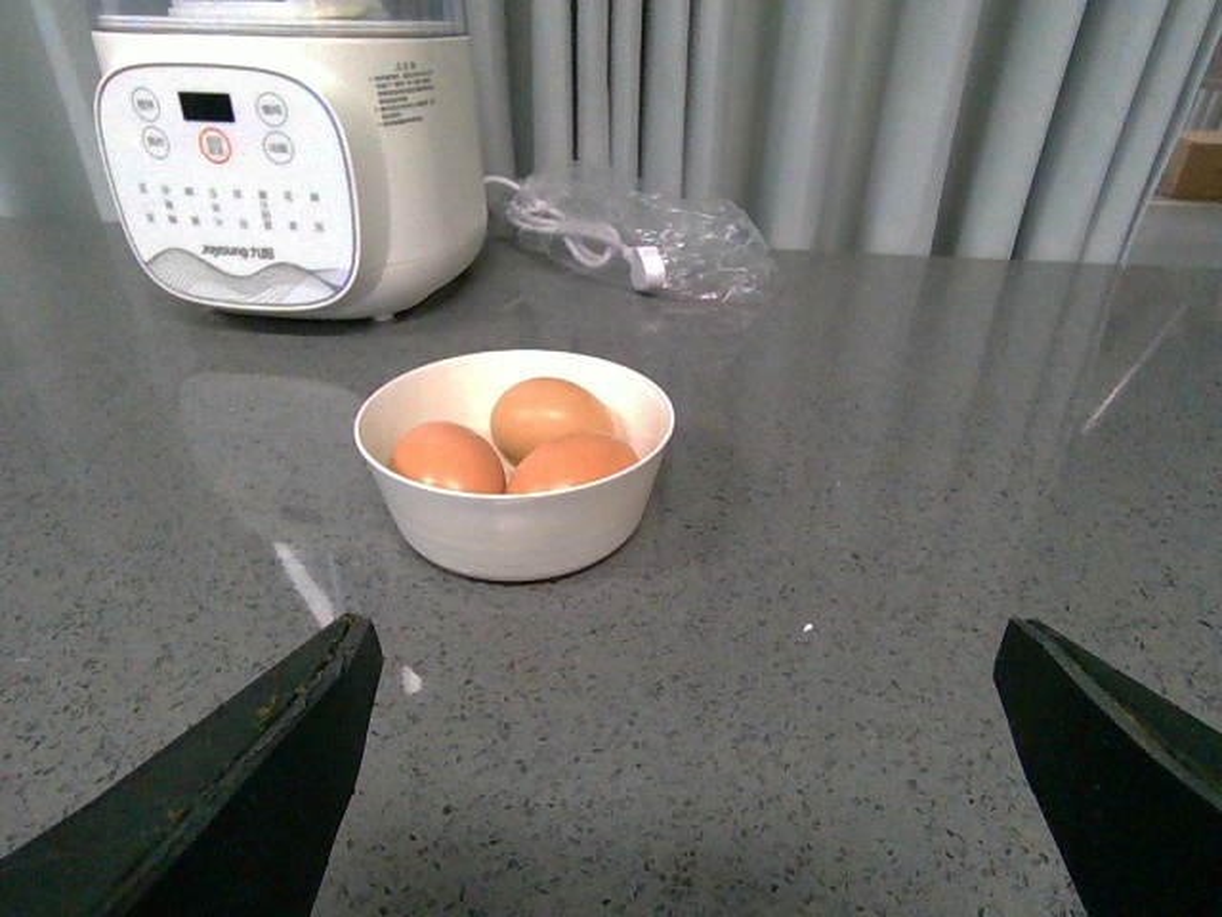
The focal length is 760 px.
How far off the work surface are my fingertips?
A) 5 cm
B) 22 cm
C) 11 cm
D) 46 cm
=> C
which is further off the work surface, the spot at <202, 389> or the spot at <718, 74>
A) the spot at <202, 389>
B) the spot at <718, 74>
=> B
